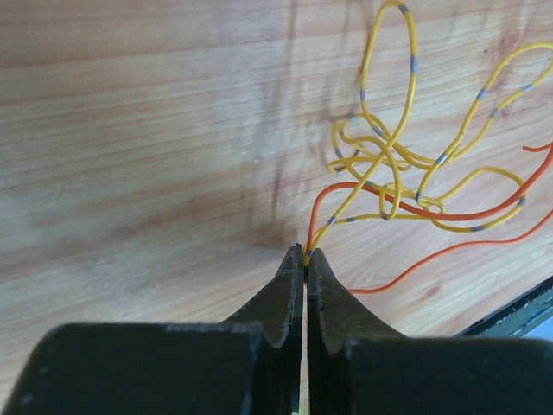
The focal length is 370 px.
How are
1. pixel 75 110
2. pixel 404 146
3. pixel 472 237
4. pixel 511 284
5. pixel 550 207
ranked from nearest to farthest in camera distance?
1. pixel 75 110
2. pixel 404 146
3. pixel 472 237
4. pixel 550 207
5. pixel 511 284

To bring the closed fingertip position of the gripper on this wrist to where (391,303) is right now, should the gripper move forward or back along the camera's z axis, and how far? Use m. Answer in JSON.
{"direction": "forward", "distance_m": 0.088}

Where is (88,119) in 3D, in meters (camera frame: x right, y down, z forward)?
(-0.044, -0.020, 0.091)

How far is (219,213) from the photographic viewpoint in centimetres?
12.6

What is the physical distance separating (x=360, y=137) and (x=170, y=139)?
6.7 centimetres

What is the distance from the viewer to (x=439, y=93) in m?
0.140

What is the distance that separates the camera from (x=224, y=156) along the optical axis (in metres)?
0.113

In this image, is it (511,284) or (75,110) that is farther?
(511,284)

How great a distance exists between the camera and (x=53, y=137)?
0.090m

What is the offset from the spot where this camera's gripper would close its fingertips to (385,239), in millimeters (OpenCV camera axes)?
(44, -3, 36)

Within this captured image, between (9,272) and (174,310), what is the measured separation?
55 mm

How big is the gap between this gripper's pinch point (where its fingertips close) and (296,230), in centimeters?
1.0

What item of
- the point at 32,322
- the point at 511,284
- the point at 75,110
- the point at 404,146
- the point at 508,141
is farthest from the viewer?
the point at 511,284

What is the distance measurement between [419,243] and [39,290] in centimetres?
17.5

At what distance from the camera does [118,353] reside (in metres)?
0.032

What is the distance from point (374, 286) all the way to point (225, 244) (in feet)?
0.365

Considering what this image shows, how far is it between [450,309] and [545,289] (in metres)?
0.249

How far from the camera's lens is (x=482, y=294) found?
0.325 meters

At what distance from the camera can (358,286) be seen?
20.1cm

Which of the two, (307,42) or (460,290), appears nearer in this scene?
(307,42)

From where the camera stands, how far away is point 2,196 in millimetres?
93

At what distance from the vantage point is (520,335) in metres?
0.505

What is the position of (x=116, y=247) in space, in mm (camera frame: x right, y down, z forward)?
(-47, 12, 115)

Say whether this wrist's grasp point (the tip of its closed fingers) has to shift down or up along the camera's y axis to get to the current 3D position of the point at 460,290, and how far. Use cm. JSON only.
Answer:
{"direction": "down", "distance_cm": 4.9}

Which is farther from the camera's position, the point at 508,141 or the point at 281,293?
the point at 508,141

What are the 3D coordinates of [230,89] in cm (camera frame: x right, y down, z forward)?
(-1.2, -3.2, 10.2)

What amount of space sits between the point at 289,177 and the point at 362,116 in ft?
0.109
